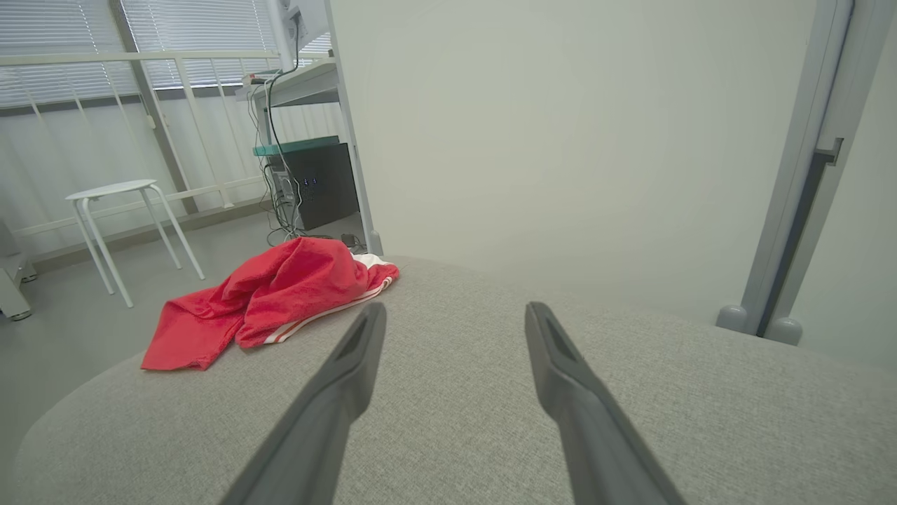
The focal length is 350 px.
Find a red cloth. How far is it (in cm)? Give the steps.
Position in the image: (303, 279)
Edge pixels: (243, 263), (280, 341)
Span in pixels = √((280 − 243)² + (341 − 263)²) = 86 px
True span ≈ 9.2 cm
Depth = focal length × true span / span in pixels = 350 × 9.2 / 86 = 37.4 cm
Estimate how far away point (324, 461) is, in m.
0.063
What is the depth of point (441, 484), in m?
0.192
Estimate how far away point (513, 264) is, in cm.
81.9
